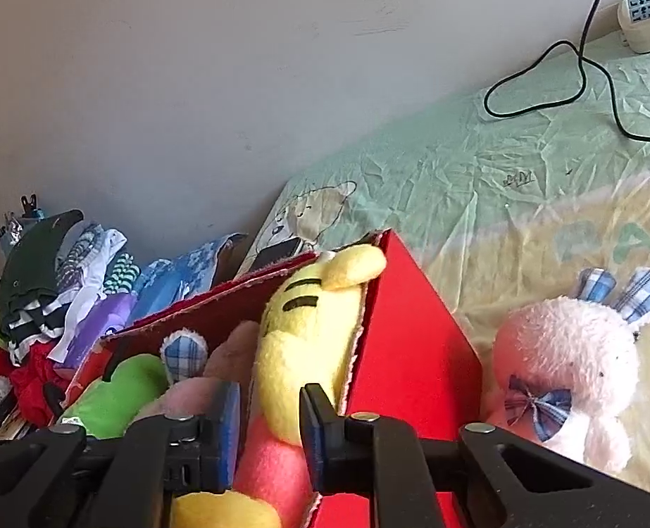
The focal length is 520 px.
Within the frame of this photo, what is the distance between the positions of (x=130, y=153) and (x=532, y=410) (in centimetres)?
82.2

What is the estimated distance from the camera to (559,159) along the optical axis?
0.433m

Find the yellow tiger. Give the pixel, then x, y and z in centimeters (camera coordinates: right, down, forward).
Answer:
[301,348], at (-0.9, 3.3, 20.6)

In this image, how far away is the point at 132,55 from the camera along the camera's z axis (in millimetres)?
723

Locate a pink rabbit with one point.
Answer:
(563, 370)

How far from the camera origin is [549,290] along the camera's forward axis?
0.343 m

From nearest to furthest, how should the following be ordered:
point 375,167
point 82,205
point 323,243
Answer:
1. point 323,243
2. point 375,167
3. point 82,205

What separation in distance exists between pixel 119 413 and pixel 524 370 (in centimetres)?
27.2

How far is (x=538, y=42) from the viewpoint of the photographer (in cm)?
55.8

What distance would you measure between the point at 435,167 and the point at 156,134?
0.493 meters

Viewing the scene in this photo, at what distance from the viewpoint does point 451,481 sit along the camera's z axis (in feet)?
0.296

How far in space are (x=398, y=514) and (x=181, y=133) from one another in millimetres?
825

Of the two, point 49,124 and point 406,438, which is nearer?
point 406,438

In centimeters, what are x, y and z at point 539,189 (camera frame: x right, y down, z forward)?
(18.5, -6.3, 42.4)

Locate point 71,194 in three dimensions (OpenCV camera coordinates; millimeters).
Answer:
(-526, -147, 1001)

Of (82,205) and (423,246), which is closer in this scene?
(423,246)

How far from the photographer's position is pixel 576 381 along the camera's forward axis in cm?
22.3

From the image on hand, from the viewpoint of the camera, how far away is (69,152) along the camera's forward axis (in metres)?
0.915

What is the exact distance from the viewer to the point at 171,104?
0.777 m
